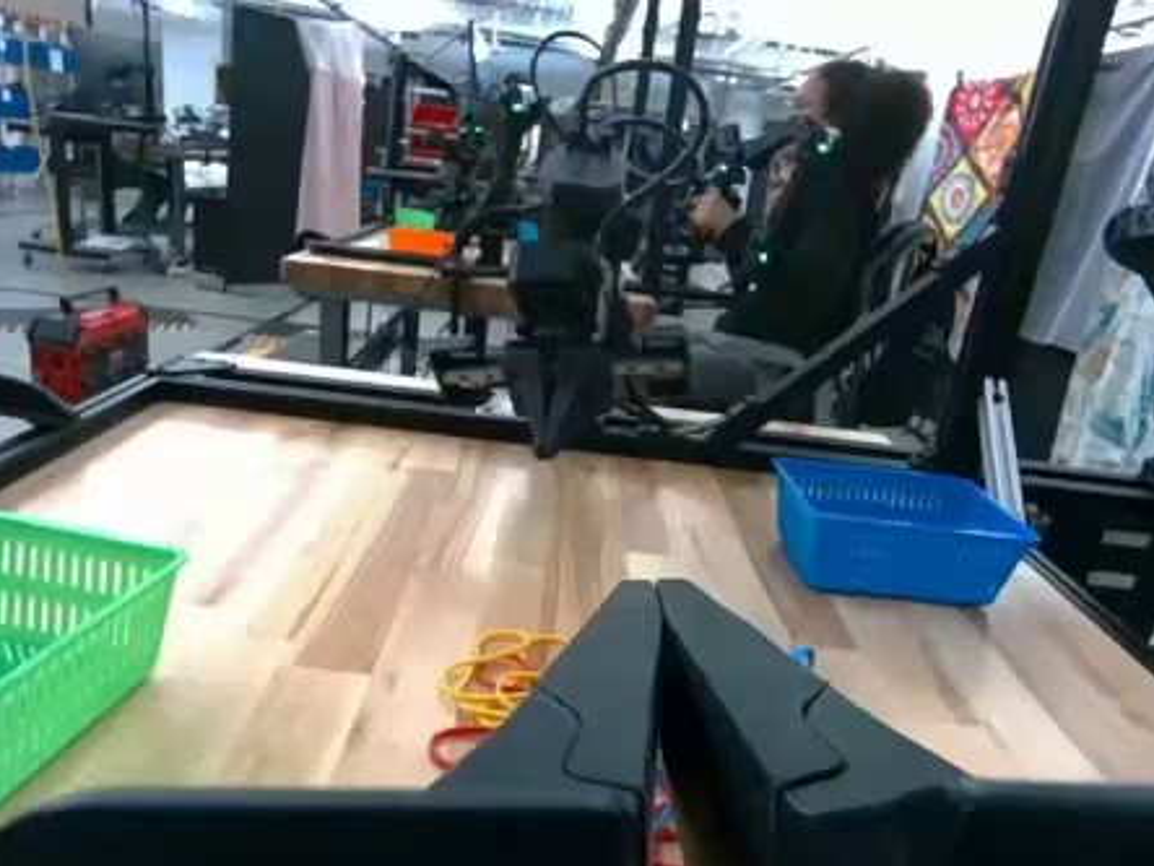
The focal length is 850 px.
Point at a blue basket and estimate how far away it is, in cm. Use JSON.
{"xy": [900, 534], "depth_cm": 53.5}
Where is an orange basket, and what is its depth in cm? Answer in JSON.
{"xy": [409, 243], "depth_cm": 200.6}
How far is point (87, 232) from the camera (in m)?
5.452
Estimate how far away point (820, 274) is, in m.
2.030
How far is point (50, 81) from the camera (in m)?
4.767
